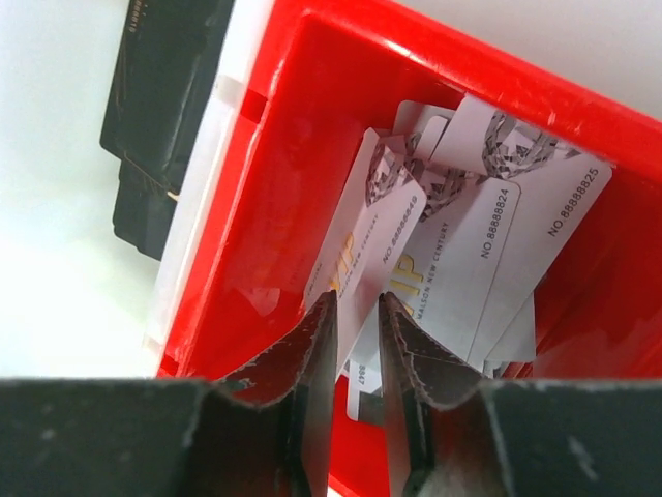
Query: Determine whether the red bin at [650, 270] is positioned farther from the camera than the cards at [506, 228]. Write 1 for yes and 0 for no.
Result: 0
Query: How far does the camera sit from pixel [449, 398] in cm? Reply in plain English.
Result: The camera sees pixel [449, 398] at a depth of 6.8 cm.
Query: Pixel [305, 48] vs pixel [357, 317]: is the first one farther from the camera? Write 1 for yes and 0 for no.
Result: 0
Query: please estimate depth for pixel [253, 179]
(in cm) Reply in plain English.
Result: In this image, the depth of pixel [253, 179] is roughly 12.4 cm.
Query: What is the true 3D distance from the red bin at [650, 270] to the cards at [506, 228] in cm? Reply in plain English.
Result: The distance of the red bin at [650, 270] from the cards at [506, 228] is about 5.1 cm.
Query: need distance pixel [357, 317] to pixel [547, 89]
(in cm) Reply in plain English.
Result: Pixel [357, 317] and pixel [547, 89] sit about 9.6 cm from each other.
Query: Give the depth of pixel [335, 185] relative to the camera. (in cm) Reply in plain English.
Result: The distance between the lens and pixel [335, 185] is 16.4 cm.
